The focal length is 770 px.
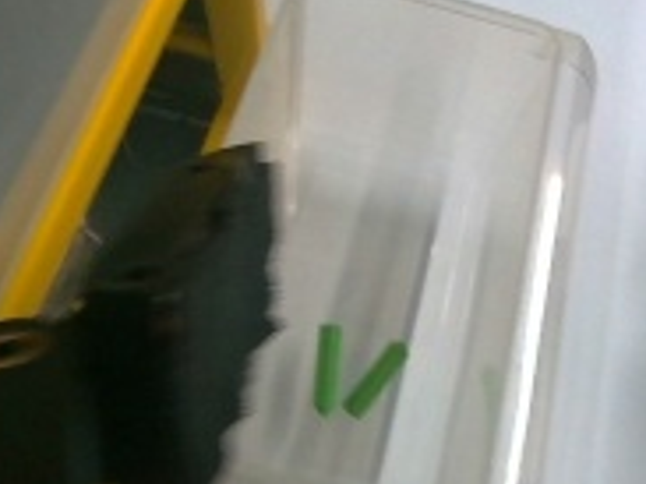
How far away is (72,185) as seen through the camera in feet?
0.48

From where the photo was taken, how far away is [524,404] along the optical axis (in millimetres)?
149

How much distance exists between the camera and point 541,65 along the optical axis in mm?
190

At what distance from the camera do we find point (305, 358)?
25.5 centimetres

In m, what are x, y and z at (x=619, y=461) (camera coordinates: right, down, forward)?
(0.096, 0.071, 0.245)

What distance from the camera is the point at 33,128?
0.14 metres

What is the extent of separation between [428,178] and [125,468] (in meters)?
0.21

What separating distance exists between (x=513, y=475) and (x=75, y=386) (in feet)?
0.32

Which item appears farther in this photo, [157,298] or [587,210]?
[587,210]

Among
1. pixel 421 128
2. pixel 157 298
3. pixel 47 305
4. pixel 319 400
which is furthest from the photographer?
pixel 421 128

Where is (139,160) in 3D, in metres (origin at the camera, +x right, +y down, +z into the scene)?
(-0.059, -0.027, 0.257)

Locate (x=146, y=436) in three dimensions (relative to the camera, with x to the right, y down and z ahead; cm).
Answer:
(-1.7, 1.9, 7.8)

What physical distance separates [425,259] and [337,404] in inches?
2.28

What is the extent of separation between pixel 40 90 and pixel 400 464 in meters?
0.16

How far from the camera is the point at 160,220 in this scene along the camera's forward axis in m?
0.09

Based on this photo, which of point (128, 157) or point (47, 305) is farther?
point (128, 157)

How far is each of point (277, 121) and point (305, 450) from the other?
10.2 cm

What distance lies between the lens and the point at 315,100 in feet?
0.80

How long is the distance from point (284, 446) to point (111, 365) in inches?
7.00

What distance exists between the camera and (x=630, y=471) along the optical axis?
24.4 centimetres

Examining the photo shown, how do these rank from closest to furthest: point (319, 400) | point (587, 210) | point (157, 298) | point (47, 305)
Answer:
point (157, 298) → point (47, 305) → point (319, 400) → point (587, 210)

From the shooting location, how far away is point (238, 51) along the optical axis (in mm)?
223

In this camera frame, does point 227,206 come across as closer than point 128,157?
Yes
